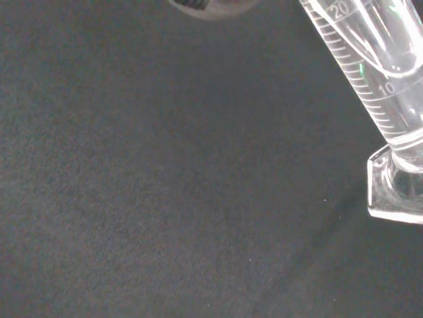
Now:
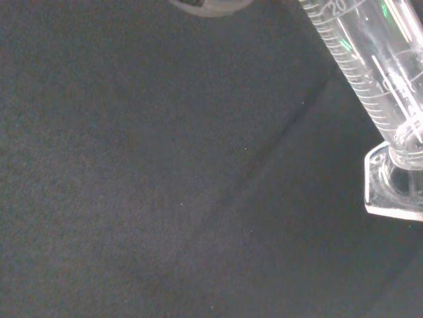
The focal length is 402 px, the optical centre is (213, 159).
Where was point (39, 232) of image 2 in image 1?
[100, 279]
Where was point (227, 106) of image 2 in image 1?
[302, 151]
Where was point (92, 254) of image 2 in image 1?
[153, 309]
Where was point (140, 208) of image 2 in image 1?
[204, 260]
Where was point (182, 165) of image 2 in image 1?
[251, 215]
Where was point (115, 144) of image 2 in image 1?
[180, 188]
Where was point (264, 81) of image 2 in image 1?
[344, 125]
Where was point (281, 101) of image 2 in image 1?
[366, 147]
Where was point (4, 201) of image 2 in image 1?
[69, 243]
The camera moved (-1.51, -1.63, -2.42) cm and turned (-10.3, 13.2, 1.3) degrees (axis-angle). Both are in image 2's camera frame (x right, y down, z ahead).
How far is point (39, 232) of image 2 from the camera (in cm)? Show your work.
Same point in image 1: (100, 279)
Lens distortion: small
Without the rotation = (100, 279) rotated by (10.3, -13.2, -1.3) degrees = (0, 215)
Parallax in x = 0 - 39 = -39 px
Pixels from centre = 0 - 213 = -213 px
Depth = (focal length * move right - pixels from centre * move ahead) / parallax = (402 * (-1.51) - (-213) * (-2.42)) / (-39) = (-607.02 - 515.46) / (-39) = -1122.48 / (-39) = 28.8 cm
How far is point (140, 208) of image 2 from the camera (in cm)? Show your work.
Same point in image 1: (204, 260)
Lens distortion: small
Without the rotation = (204, 260) rotated by (10.3, -13.2, -1.3) degrees = (112, 189)
Parallax in x = 112 - 140 = -28 px
Pixels from centre = 112 - 213 = -101 px
Depth = (focal length * move right - pixels from centre * move ahead) / parallax = (402 * (-1.51) - (-101) * (-2.42)) / (-28) = (-607.02 - 244.42) / (-28) = -851.44 / (-28) = 30.4 cm
